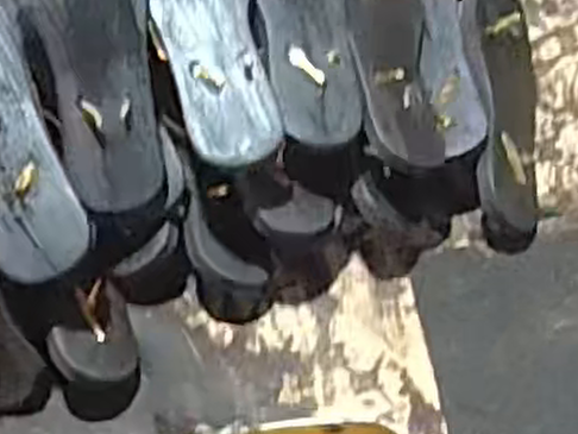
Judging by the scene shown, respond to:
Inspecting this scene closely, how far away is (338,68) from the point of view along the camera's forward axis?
0.66m

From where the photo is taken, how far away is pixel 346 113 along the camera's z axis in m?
0.65

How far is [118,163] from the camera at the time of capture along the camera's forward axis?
630 millimetres

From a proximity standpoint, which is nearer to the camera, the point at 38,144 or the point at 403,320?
the point at 38,144

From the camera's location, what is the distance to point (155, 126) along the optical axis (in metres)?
0.64

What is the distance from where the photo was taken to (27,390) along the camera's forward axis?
2.165 ft

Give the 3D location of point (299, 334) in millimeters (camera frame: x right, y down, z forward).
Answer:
(7, 83, 680)

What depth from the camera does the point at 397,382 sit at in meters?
0.66

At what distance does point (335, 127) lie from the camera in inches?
25.32

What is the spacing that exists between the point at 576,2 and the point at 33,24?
0.48 m

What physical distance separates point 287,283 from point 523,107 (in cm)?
24.8

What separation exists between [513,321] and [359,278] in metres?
0.12

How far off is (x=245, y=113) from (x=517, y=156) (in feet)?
0.71

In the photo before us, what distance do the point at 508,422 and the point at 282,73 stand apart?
28.2 centimetres

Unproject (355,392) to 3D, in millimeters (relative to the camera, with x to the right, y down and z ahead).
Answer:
(45, 120, 656)

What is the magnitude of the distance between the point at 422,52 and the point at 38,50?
11.20 inches

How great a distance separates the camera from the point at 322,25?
669 mm

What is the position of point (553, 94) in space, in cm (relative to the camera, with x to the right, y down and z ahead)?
(21.9, -10.1, 77.8)

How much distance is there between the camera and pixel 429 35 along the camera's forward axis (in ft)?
2.40
